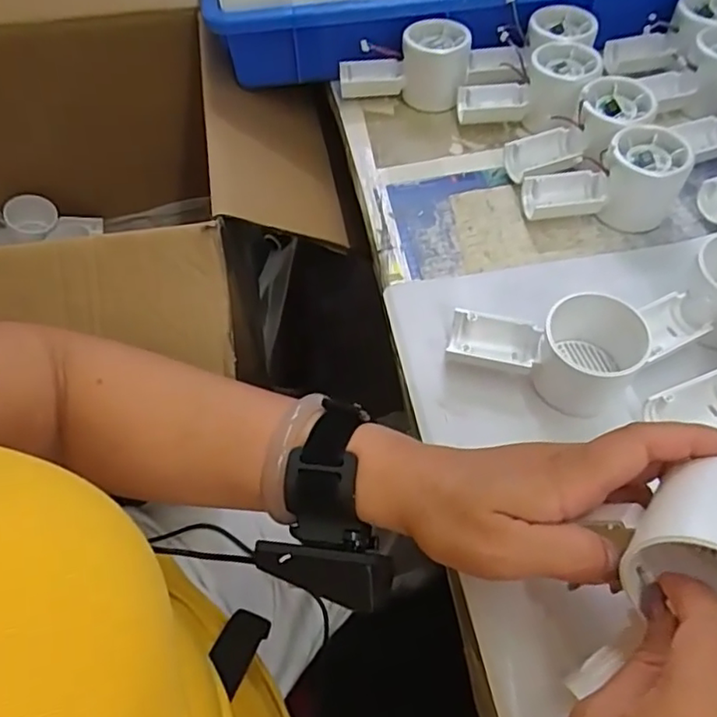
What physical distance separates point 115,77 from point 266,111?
208mm

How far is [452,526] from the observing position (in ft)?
0.866

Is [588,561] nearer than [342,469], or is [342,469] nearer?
[588,561]

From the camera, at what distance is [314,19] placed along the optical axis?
52.2 cm

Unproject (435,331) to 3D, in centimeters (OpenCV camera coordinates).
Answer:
(5.3, -1.9, 42.2)

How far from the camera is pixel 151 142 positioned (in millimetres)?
728

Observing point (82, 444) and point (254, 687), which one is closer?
point (82, 444)

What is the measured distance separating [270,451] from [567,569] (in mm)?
151

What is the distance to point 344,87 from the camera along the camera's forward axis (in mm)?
545

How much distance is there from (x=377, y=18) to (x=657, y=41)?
25.9 cm

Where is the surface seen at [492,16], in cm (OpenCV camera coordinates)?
(11.9, -30.4, 53.6)

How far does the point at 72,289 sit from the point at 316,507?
10.95 inches

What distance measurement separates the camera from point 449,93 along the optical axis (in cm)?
54.5

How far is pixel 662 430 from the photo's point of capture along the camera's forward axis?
0.252m

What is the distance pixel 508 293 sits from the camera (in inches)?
17.34

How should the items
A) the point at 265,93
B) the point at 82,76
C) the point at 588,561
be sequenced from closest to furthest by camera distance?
the point at 588,561
the point at 265,93
the point at 82,76

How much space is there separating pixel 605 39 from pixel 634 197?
21.3 cm

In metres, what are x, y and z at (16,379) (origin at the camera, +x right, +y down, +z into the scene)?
(-0.166, 0.010, 0.298)

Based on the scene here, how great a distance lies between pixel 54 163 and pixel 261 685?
2.145 ft

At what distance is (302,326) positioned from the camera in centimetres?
97.7

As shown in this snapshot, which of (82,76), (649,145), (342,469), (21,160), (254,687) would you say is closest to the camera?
(342,469)

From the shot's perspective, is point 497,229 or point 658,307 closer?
point 658,307

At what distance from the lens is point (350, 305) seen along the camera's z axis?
0.956 meters
